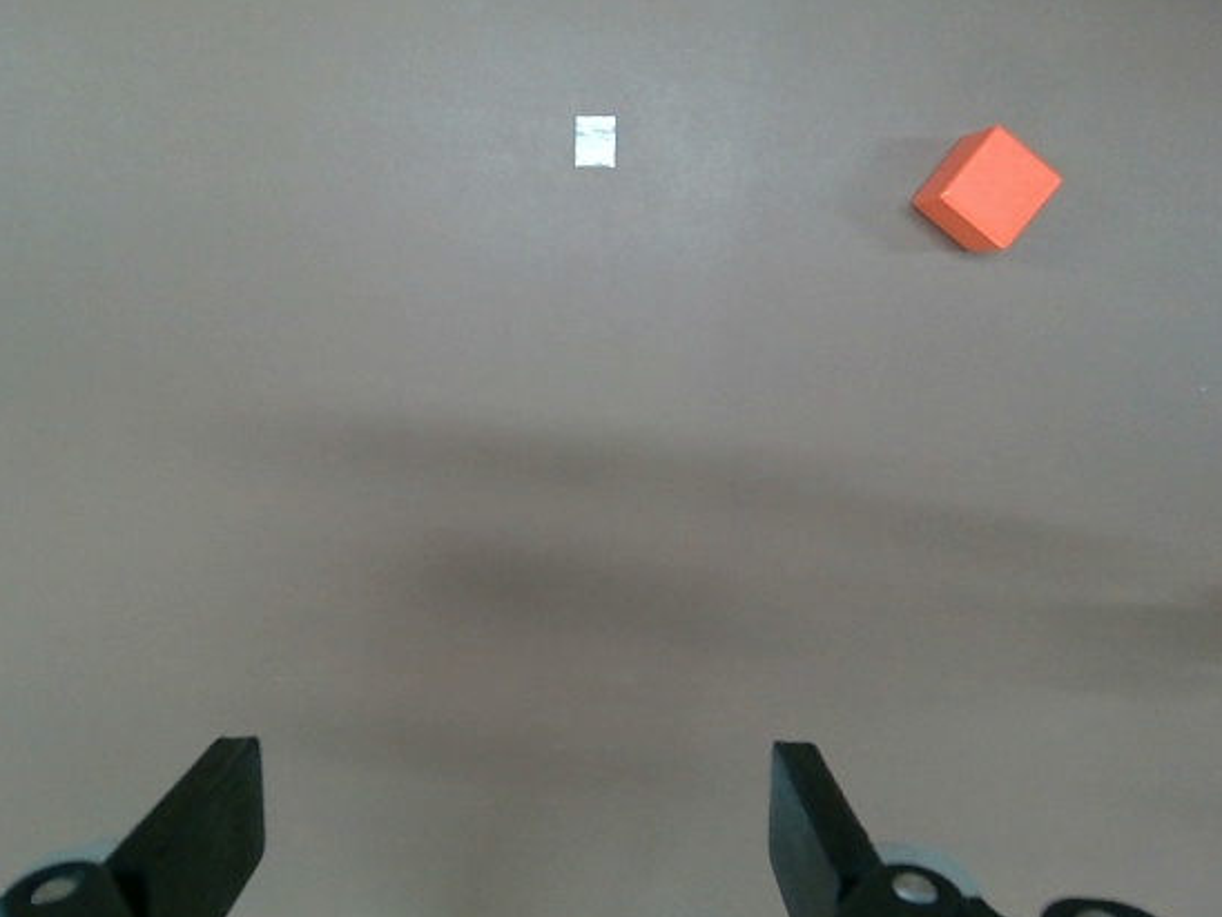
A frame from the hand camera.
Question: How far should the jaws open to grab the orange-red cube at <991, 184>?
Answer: My estimate is 59 mm.

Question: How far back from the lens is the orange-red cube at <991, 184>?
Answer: I'd estimate 473 mm.

